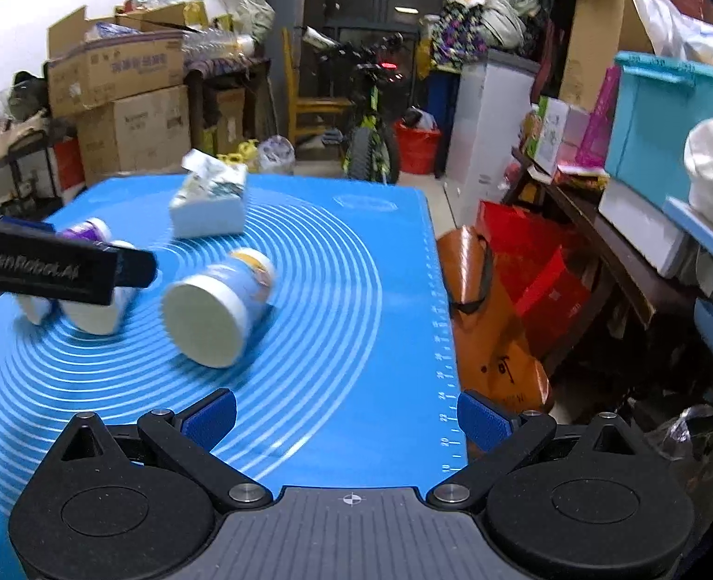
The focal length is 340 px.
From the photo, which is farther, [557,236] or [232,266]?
[557,236]

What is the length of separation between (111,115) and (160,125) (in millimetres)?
239

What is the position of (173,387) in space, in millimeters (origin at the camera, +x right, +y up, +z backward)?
(-135, -70, -224)

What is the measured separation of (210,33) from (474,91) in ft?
3.836

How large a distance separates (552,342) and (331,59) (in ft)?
4.383

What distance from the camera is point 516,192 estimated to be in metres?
1.083

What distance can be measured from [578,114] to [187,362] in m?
0.967

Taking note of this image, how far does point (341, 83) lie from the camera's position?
2.711m

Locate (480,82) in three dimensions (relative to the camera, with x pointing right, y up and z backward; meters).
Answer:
(0.520, 0.885, -1.218)

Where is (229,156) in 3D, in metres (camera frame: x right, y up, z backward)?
(-0.613, 0.660, -1.539)

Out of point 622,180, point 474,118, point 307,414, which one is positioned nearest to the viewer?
point 307,414

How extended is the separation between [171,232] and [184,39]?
115.2 centimetres

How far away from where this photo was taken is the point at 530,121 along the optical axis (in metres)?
0.965

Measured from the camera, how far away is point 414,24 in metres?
2.358

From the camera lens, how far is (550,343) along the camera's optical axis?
712mm

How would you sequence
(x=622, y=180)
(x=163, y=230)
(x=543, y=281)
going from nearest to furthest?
(x=163, y=230) → (x=622, y=180) → (x=543, y=281)

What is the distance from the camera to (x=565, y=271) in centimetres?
64.3

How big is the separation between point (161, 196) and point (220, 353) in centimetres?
42.7

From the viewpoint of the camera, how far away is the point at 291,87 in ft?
5.985

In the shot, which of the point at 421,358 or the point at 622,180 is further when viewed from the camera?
the point at 622,180

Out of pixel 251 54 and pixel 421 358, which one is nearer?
pixel 421 358

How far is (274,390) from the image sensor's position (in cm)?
23.5

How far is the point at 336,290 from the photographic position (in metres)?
0.333
